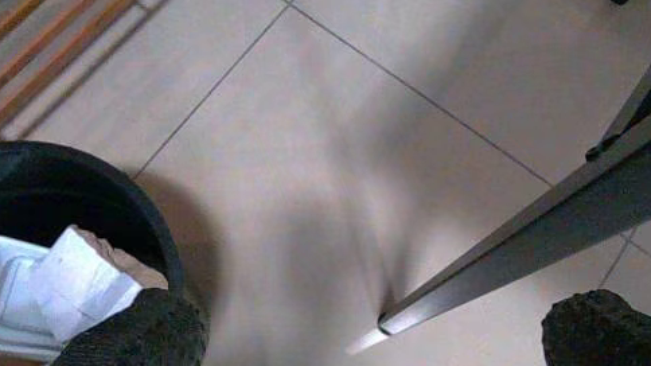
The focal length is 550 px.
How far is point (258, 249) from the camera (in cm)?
68.7
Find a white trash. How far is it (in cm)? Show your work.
Location: (46, 288)
Endpoints: (43, 320), (106, 259)
Apparent size = √((106 − 43)² + (320 − 259)²) = 88 px
True size ≈ 8.7 cm
Depth = focal length × true size ÷ apparent size = 550 × 8.7 ÷ 88 = 54.4 cm
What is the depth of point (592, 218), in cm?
17.7
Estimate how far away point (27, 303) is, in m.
0.532
